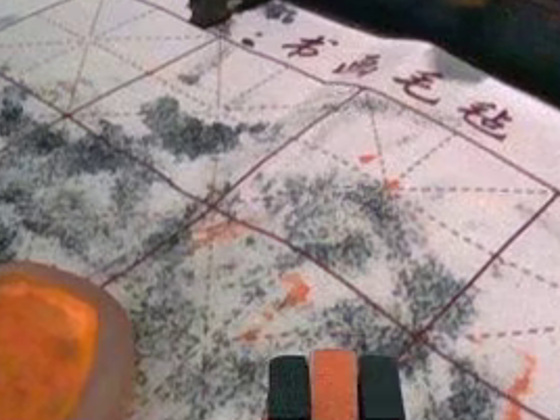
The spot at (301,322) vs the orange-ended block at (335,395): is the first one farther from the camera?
yes
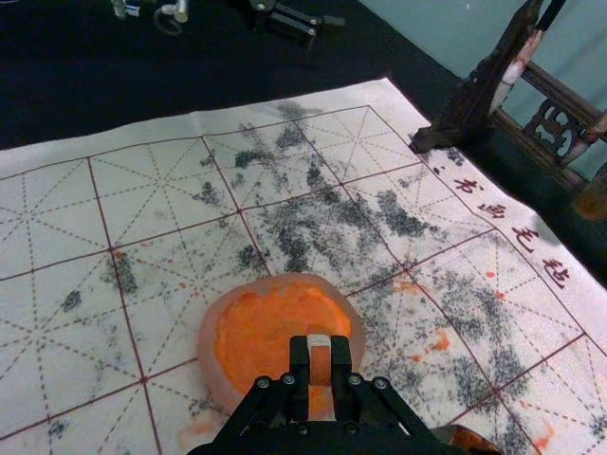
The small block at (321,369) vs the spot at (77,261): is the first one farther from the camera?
no
